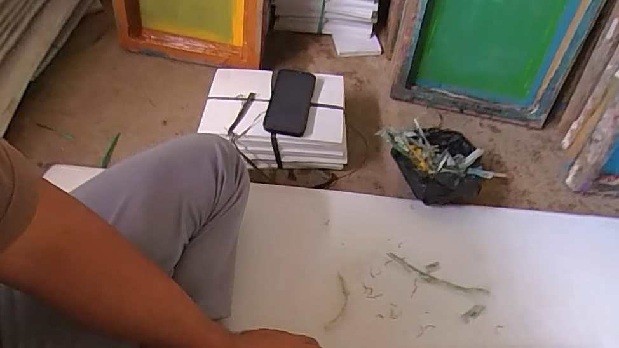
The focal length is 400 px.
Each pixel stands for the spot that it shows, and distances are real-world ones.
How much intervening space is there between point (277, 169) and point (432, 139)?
0.305 meters

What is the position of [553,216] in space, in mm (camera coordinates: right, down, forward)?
(446, 77, 722)

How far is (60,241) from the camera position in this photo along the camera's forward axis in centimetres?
36.0

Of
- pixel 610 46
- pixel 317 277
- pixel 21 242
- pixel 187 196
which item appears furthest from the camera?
pixel 610 46

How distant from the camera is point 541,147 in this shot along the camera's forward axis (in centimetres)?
85.7

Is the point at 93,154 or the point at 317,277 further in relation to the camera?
the point at 93,154

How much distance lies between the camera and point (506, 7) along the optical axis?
30.68 inches

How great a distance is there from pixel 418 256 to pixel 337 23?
2.118 feet

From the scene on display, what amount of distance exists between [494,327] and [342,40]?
2.493 ft

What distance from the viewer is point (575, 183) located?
77.7cm

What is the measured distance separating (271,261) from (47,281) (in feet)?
1.057

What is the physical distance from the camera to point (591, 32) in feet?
2.475

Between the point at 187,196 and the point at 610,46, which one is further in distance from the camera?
the point at 610,46

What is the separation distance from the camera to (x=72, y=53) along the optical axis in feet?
2.921

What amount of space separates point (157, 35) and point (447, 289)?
0.826 m

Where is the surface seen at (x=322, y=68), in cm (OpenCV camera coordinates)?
(3.2, -26.2, 98.2)

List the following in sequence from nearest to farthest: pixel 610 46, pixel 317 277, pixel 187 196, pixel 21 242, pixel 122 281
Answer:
pixel 21 242 < pixel 122 281 < pixel 187 196 < pixel 317 277 < pixel 610 46

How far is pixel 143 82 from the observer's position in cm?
88.6

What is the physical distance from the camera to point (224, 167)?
54.4 cm

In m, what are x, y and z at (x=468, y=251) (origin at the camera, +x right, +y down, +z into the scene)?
(0.269, 0.130, 0.669)

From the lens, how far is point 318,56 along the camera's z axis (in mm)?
996

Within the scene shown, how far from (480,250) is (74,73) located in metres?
0.899

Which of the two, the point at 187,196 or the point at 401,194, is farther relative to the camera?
the point at 401,194
